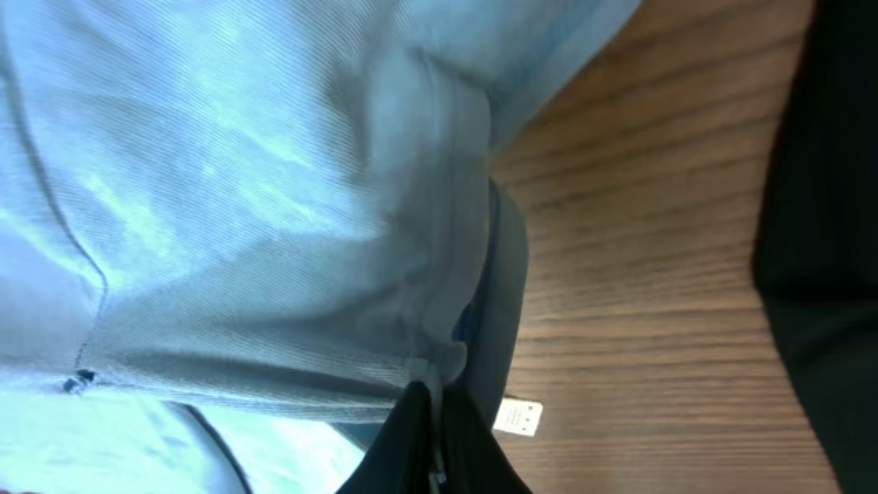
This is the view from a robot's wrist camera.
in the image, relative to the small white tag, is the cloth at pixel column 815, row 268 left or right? Right
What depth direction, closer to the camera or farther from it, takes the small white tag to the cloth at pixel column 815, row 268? Closer
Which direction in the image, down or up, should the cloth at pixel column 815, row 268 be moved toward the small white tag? Down
